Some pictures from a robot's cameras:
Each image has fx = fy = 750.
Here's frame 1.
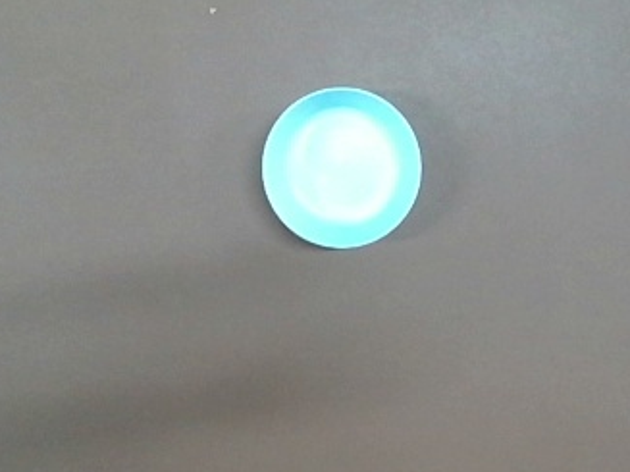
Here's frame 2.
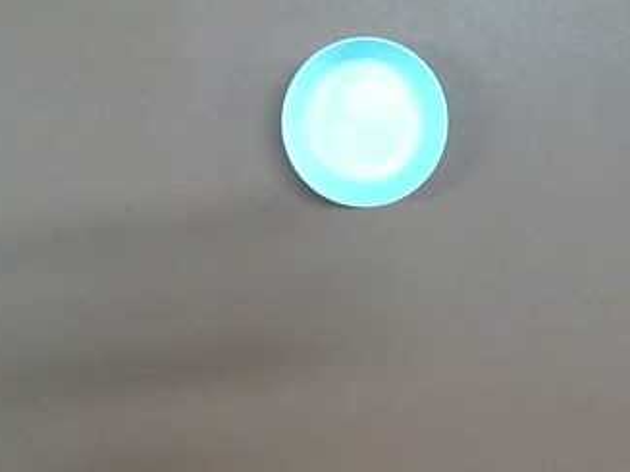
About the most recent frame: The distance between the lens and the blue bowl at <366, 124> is 57.7 cm.
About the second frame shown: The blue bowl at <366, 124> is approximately 12.5 cm in width.
